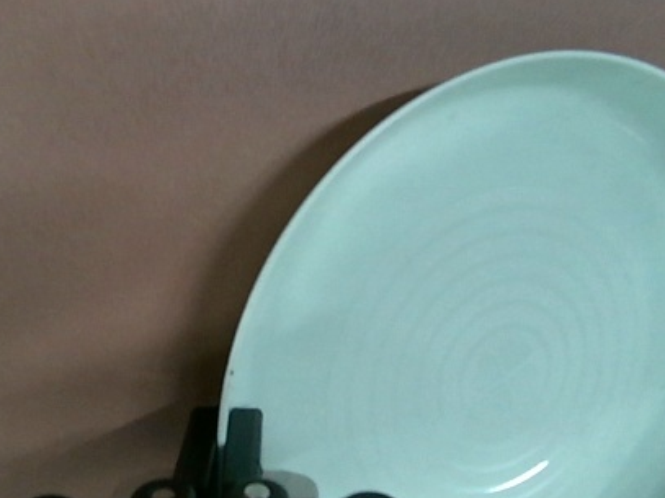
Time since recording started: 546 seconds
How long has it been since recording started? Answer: It has been 546 seconds since recording started.
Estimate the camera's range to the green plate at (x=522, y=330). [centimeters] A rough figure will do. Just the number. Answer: 18
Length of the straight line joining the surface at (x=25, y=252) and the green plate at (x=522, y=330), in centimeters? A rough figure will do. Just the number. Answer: 13
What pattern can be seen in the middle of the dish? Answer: Concentric rings
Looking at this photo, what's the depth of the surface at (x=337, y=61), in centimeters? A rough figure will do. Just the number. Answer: 15
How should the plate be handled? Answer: Grip it gently but firmly by the rim so it doesn't slip or chip.
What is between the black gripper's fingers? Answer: The rim of the plate is between the black gripper's fingers.
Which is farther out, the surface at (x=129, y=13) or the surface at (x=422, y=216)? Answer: surface at (x=422, y=216)
